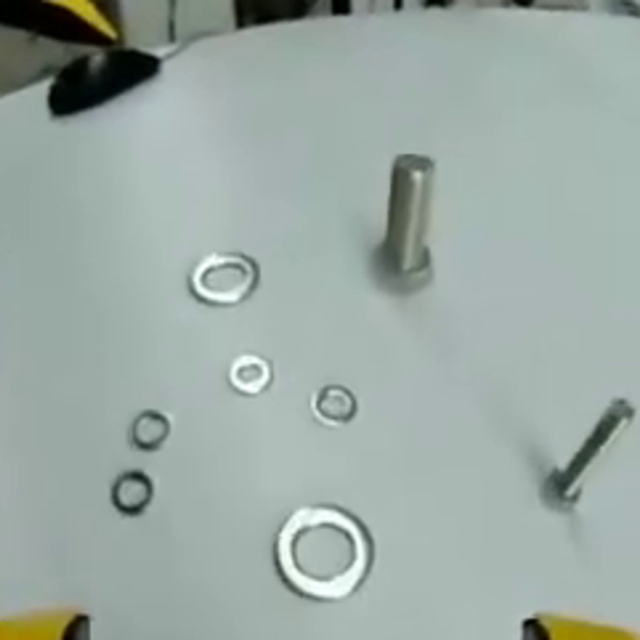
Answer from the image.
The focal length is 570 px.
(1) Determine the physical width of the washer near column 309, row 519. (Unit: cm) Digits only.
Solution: 3.4
